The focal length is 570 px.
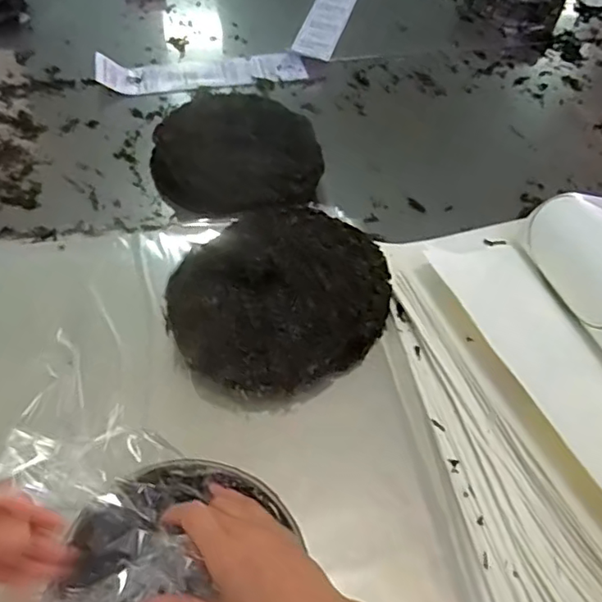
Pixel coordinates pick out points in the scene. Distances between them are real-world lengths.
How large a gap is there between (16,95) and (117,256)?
39.7 cm

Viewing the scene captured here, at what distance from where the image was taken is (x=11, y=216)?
2.311ft

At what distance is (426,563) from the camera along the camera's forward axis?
1.546 ft

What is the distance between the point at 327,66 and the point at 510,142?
316mm

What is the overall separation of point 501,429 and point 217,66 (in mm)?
690

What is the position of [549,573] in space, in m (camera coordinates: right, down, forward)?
(0.206, 0.226, 0.476)

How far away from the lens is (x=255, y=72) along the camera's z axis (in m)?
0.903

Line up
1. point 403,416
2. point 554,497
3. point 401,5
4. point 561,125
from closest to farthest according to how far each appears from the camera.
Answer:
point 554,497, point 403,416, point 561,125, point 401,5

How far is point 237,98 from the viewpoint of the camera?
810 mm

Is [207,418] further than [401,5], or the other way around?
[401,5]

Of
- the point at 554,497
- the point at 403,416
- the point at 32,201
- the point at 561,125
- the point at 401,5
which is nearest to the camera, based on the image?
the point at 554,497

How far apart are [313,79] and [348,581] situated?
72.9 cm

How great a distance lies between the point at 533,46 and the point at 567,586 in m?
0.880

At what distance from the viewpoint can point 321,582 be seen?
14.90 inches

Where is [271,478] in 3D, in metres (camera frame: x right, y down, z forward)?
(-0.026, 0.153, 0.494)

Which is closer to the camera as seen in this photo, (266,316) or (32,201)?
(266,316)

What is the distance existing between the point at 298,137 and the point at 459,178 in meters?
0.230

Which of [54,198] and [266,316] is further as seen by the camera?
[54,198]

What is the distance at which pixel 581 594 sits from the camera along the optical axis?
459 millimetres

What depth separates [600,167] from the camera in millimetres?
831

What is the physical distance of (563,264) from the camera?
2.056ft

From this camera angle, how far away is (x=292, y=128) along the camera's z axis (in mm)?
782

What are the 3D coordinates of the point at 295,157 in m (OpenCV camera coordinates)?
(-0.007, -0.188, 0.748)
